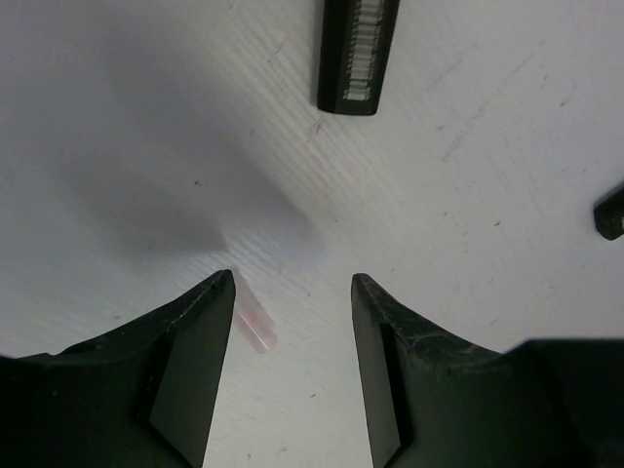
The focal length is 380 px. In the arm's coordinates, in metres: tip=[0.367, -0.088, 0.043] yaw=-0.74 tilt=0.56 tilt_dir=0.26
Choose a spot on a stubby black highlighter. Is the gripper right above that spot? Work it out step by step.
Stubby black highlighter: pixel (357, 54)
Going straight down, the gripper lands at: (275, 253)
Offset right in the image ≈ 0.028 m
Offset up in the image ≈ 0.081 m
Image right, in the arm's axes = (cos(yaw), sin(yaw)) = (cos(-0.74), sin(-0.74)) = (0.738, -0.674)
Image up, in the arm's axes = (-sin(yaw), cos(yaw)) = (0.674, 0.738)
Move = offset right * image right + offset up * image up = 0.028 * (0.738, -0.674) + 0.081 * (0.674, 0.738) = (0.075, 0.041) m
Goal = tip + move = (0.367, -0.088) + (0.075, 0.041) = (0.442, -0.047) m
Distance to move = sqrt(0.075^2 + 0.041^2) = 0.085 m
Lined up (within 0.02 m)? 0.085 >= 0.02, so no
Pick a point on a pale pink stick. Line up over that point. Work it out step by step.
Pale pink stick: pixel (255, 324)
Going straight down, the gripper lands at: (275, 253)
Offset right in the image ≈ -0.011 m
Offset up in the image ≈ -0.037 m
Image right, in the arm's axes = (cos(yaw), sin(yaw)) = (cos(-0.74), sin(-0.74)) = (0.738, -0.674)
Image up, in the arm's axes = (-sin(yaw), cos(yaw)) = (0.674, 0.738)
Move = offset right * image right + offset up * image up = -0.011 * (0.738, -0.674) + (-0.037) * (0.674, 0.738) = (-0.033, -0.020) m
Goal = tip + move = (0.367, -0.088) + (-0.033, -0.020) = (0.334, -0.108) m
Distance to move = sqrt((-0.033)^2 + (-0.020)^2) = 0.039 m
Lined up before the move (within 0.02 m)? 0.039 >= 0.02, so no
